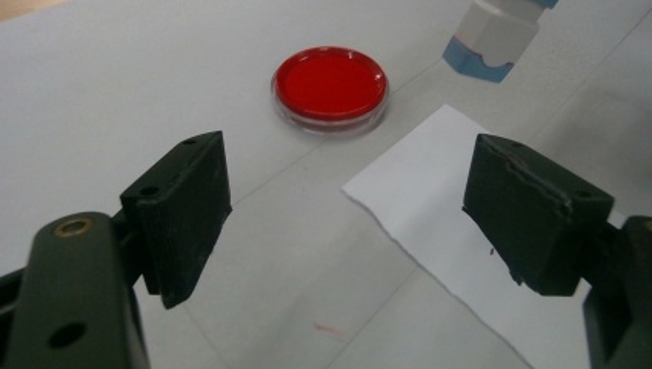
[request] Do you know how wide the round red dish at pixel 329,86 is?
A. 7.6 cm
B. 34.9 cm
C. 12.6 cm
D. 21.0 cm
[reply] A. 7.6 cm
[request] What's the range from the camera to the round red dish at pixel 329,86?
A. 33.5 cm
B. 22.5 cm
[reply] B. 22.5 cm
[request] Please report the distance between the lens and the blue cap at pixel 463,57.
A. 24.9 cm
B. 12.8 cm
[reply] B. 12.8 cm
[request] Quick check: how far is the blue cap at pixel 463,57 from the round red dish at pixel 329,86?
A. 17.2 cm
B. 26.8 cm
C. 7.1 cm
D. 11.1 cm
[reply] D. 11.1 cm
